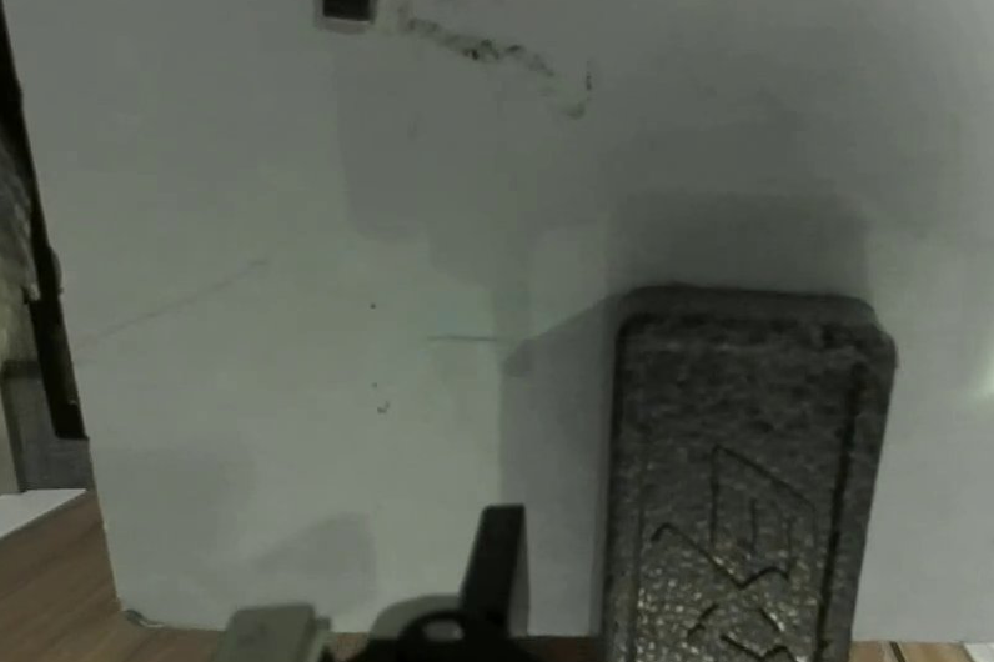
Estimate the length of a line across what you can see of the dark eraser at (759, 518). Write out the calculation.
Actual size: about 5.3 cm
Endpoints: (603, 507), (868, 526)
Size in the image = sqrt((868 - 603)^2 + (526 - 507)^2) = 266 px
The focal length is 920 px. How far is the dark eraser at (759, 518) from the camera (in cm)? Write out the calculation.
Depth = focal length * actual size / size in the image = 920 * 5.3 / 266 = 18.3 cm
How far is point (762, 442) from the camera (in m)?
0.179
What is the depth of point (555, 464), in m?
0.202
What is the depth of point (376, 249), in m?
0.191
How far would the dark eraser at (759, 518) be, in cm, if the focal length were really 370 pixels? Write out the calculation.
Depth = focal length * actual size / size in the image = 370 * 5.3 / 266 = 7.4 cm
